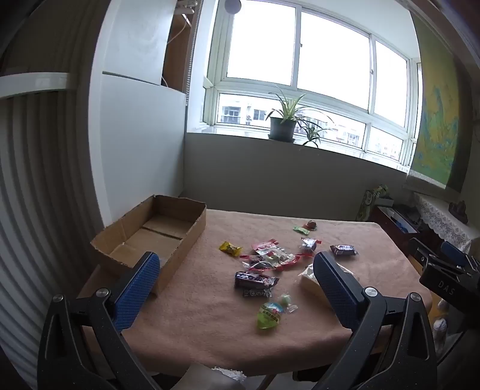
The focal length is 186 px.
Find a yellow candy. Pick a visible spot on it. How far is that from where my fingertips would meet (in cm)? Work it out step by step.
Where the fingertips would meet: at (236, 248), depth ≈ 13.1 cm
Yellow candy: at (230, 248), depth ≈ 39.7 cm
Ahead = object depth - fingertip depth = 39.7 - 13.1 = 26.6 cm
Right of the fingertips ≈ -1.4 cm
Down from the fingertips ≈ 7.1 cm
Total distance = √(ahead² + right² + down²) = √(26.6² + (-1.4)² + 7.1²) = 27.6 cm
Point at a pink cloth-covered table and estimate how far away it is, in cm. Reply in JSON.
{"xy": [209, 315], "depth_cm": 24.7}
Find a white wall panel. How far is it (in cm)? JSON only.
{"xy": [140, 144], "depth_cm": 46.4}
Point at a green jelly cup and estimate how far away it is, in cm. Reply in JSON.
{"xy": [269, 314], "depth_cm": 24.2}
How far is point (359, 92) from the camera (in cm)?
131.4
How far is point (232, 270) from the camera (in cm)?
34.3
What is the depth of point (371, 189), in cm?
94.1
